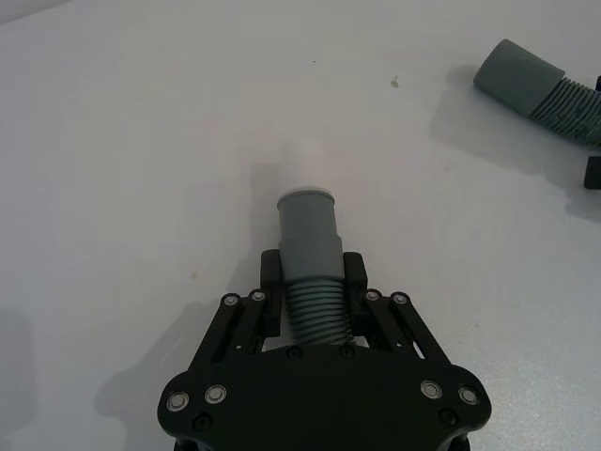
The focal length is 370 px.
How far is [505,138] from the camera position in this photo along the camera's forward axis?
0.704ft

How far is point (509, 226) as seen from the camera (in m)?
0.188

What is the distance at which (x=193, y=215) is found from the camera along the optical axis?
0.556ft

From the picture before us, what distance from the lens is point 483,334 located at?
160 millimetres

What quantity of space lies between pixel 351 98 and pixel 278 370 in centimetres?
15.5

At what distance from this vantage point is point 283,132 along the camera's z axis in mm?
190

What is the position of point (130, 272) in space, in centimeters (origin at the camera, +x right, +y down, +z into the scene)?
(-7.2, 1.9, 15.7)

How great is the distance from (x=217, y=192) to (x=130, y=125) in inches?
2.29

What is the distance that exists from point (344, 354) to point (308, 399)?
2.0 centimetres

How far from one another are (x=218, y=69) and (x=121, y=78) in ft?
0.168

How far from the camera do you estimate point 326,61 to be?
0.692 ft

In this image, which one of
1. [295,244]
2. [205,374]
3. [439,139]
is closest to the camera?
[205,374]

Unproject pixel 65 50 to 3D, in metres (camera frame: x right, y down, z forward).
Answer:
(-0.128, -0.096, 0.199)

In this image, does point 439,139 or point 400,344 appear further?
point 439,139

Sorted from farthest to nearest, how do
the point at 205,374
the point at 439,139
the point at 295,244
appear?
the point at 439,139 > the point at 295,244 > the point at 205,374

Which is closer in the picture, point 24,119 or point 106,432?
point 106,432

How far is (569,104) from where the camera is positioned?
0.669 ft

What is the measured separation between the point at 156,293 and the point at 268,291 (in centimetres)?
5.2

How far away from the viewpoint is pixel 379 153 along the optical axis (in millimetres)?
190

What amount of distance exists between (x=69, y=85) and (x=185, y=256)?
0.115m

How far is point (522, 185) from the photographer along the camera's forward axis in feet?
0.662

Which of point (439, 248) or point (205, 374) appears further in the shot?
point (439, 248)

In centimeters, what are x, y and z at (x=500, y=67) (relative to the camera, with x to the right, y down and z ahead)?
(11.6, -9.2, 21.1)
